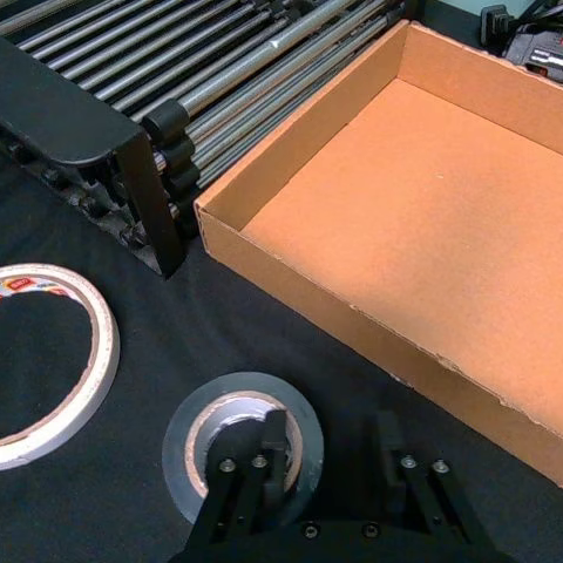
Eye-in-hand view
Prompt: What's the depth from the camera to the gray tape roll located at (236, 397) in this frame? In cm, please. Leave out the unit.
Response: 19.1

